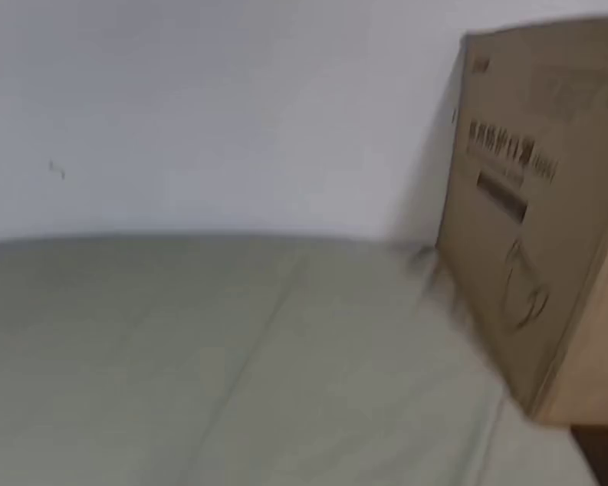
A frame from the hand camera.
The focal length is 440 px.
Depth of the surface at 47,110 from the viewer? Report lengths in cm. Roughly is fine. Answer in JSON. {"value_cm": 94}
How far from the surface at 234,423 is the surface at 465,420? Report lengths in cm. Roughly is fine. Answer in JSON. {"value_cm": 28}
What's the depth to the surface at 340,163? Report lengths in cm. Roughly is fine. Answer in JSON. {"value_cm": 100}
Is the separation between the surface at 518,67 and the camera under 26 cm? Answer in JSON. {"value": false}
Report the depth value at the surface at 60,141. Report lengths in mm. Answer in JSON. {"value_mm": 964}
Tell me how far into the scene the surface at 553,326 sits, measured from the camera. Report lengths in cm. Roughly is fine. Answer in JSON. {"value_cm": 48}
